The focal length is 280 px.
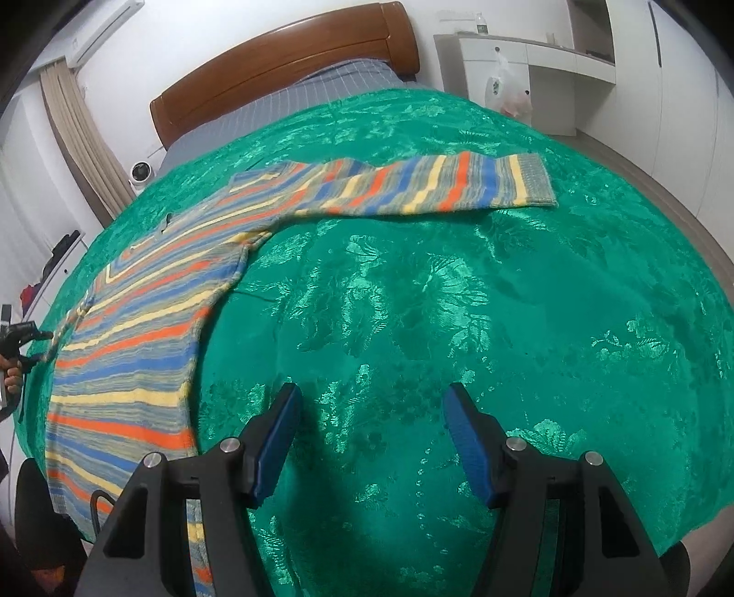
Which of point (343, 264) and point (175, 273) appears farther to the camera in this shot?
point (175, 273)

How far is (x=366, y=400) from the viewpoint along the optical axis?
0.401ft

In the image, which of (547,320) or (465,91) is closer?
(547,320)

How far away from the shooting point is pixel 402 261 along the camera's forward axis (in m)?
0.175

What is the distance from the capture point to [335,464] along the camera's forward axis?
0.355ft

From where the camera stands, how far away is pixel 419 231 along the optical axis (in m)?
0.191

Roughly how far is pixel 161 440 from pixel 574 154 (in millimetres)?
466

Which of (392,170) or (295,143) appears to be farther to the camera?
(295,143)

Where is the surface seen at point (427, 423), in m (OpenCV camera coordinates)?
(0.024, 0.045, 0.111)

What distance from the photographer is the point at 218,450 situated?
6.9 cm

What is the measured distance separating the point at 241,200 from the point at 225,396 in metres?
0.265

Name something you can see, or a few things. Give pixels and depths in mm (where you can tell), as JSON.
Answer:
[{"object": "small striped sweater", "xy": [133, 340], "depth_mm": 185}, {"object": "green patterned bedspread", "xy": [459, 299], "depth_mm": 146}, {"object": "white cabinet", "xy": [519, 74]}, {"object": "wooden headboard", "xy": [285, 60]}]

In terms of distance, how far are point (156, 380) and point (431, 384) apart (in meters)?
0.177

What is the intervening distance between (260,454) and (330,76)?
5.648ft

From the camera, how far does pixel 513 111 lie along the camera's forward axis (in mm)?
1109

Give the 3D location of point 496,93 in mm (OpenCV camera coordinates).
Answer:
(661, -1168, 1031)

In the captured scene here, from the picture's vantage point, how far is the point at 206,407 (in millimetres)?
134

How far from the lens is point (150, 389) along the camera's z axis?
0.146 m
